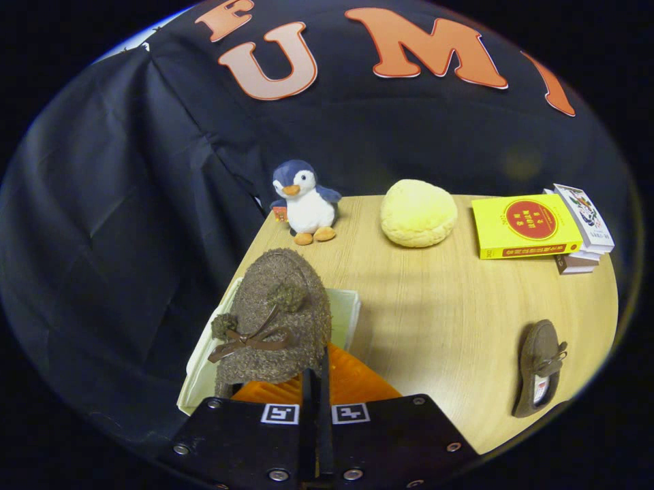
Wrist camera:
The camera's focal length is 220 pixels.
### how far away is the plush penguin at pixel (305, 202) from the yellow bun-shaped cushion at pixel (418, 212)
9.9 in

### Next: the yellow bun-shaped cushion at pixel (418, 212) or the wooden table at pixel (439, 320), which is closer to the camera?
The wooden table

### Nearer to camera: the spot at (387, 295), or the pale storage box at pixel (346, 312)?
The pale storage box at pixel (346, 312)

